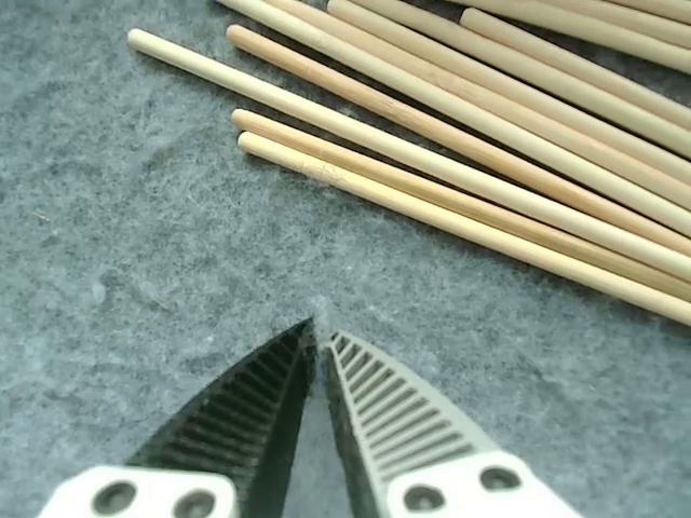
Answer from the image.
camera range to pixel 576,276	5 inches.
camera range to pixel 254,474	3 inches.
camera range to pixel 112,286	6 inches.
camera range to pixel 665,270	5 inches.
